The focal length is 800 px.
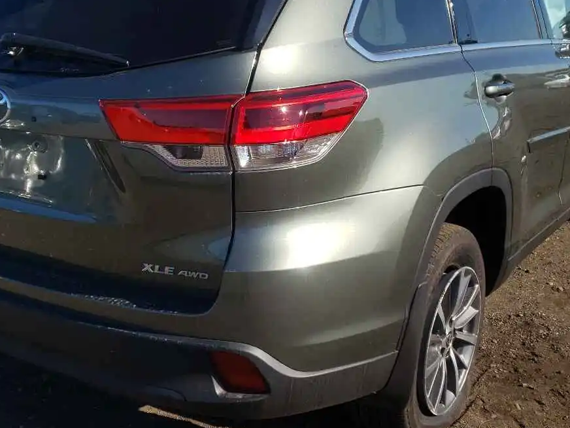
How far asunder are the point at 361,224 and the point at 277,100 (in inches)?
18.7

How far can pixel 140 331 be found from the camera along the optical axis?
236cm

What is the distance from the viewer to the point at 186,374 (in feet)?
7.76

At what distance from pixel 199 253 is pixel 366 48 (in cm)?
86

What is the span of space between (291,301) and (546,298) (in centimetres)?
263

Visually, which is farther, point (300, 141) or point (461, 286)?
point (461, 286)

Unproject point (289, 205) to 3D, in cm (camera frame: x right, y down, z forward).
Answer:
(1, -2, 228)

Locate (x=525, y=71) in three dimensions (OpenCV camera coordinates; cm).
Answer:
(104, -62, 346)

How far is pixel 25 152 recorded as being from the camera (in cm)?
249

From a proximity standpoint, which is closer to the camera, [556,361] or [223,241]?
[223,241]

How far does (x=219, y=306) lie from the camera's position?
2285mm

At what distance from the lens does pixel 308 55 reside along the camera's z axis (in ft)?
7.63

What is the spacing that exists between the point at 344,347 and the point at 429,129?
2.58ft

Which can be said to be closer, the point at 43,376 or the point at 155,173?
the point at 155,173

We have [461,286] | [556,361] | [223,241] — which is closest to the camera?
[223,241]

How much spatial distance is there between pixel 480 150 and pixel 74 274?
5.01ft

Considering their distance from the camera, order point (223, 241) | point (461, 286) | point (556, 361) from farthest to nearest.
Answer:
1. point (556, 361)
2. point (461, 286)
3. point (223, 241)

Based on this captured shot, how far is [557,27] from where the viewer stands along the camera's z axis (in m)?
4.05

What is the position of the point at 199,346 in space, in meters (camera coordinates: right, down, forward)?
(-0.25, 0.38, 2.31)

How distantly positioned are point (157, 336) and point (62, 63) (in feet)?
2.89

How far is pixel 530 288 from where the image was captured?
463cm

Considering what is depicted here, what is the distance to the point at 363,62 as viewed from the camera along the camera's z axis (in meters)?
2.50

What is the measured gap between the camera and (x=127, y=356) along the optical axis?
240 centimetres
